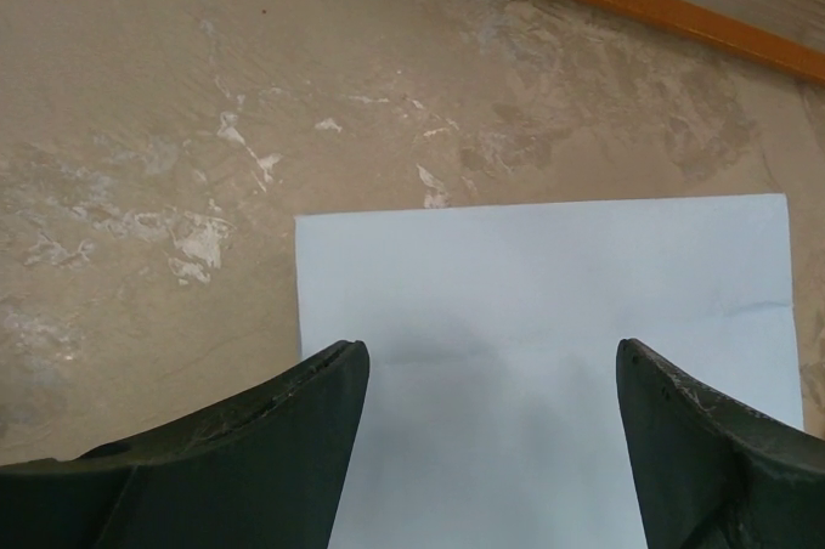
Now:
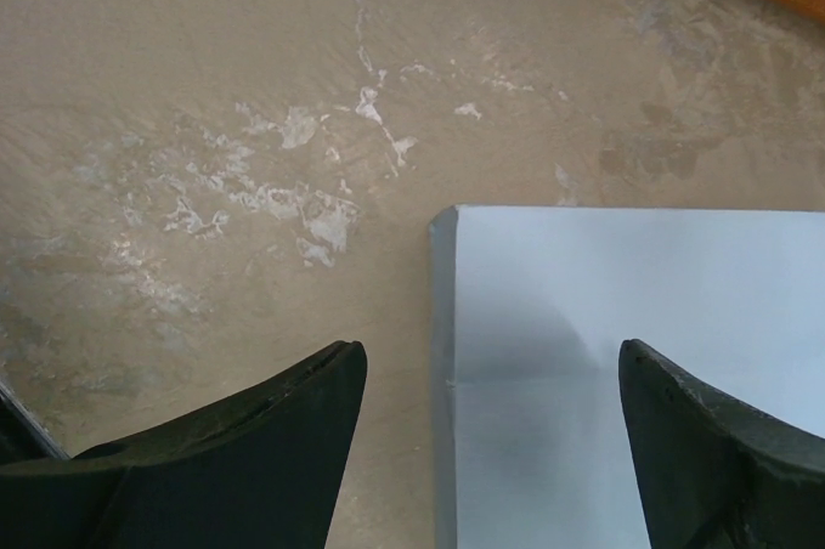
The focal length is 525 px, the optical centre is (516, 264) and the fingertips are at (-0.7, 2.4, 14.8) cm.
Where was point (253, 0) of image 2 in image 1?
[103, 41]
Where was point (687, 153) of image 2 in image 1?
[541, 145]
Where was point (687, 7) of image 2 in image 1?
[523, 18]
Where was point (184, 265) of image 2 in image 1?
[50, 296]
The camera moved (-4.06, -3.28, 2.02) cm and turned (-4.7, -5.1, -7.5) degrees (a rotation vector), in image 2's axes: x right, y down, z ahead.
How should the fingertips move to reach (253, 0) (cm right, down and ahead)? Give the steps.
Same point in image 1: (103, 41)
Lens distortion: small
With the camera's turn undone = (103, 41) rotated by (4.7, 5.1, 7.5) degrees = (192, -45)
Shift in x = 192 - 253 = -61 px
Pixels from centre = 192 - 516 = -324 px
Depth = (focal length · move right - pixels from centre · move ahead) / shift = (525 · (-4.06) - (-324) · 2.02) / (-61) = (-2131.5 - (-654.48)) / (-61) = -1477.02 / (-61) = 24.2 cm
Right of the camera ≈ -12.2 cm
Down from the camera ≈ -12.3 cm
Offset = (right, down, depth) - fingertips = (-12.2, -12.3, 24.2) - (-0.7, 2.4, 14.8) = (-11.5, -14.7, 9.4) cm
Would the fingertips close on that exact spot? no
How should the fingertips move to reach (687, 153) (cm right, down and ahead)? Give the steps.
Same point in image 1: (541, 145)
Lens distortion: small
With the camera's turn undone = (541, 145) rotated by (4.7, 5.1, 7.5) degrees = (608, 105)
Shift in x = 608 - 687 = -79 px
Pixels from centre = 608 - 516 = 92 px
Depth = (focal length · move right - pixels from centre · move ahead) / shift = (525 · (-4.06) - 92 · 2.02) / (-79) = (-2131.5 - 185.84) / (-79) = -2317.34 / (-79) = 29.3 cm
Right of the camera = (x - centre x) · depth / focal length = (687 - 516) · 29.3 / 525 = 9.5 cm
Down from the camera = (y - centre y) · depth / focal length = (153 - 264) · 29.3 / 525 = -6.2 cm
Offset = (right, down, depth) - fingertips = (9.5, -6.2, 29.3) - (-0.7, 2.4, 14.8) = (10.2, -8.6, 14.5) cm
Would the fingertips close on that exact spot? no
